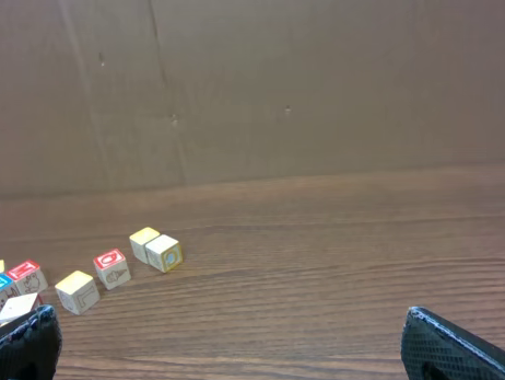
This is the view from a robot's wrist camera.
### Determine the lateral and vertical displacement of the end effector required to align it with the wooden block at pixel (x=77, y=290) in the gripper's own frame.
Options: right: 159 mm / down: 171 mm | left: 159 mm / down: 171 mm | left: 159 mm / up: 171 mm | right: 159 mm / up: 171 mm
left: 159 mm / down: 171 mm

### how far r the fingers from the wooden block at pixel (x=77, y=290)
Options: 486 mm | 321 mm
321 mm

